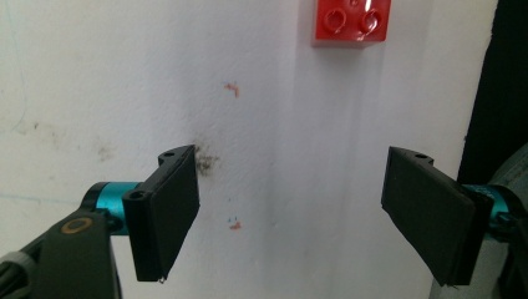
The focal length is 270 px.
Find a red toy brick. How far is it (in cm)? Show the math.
Location: (351, 21)
Edges: (315, 21), (387, 21)
Span in the image = 387 - 315 = 72 px
Real span ≈ 3.2 cm
Depth = focal length * real span / span in the image = 270 * 3.2 / 72 = 12.0 cm
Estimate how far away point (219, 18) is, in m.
0.164
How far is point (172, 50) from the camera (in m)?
0.172
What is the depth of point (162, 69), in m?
0.175
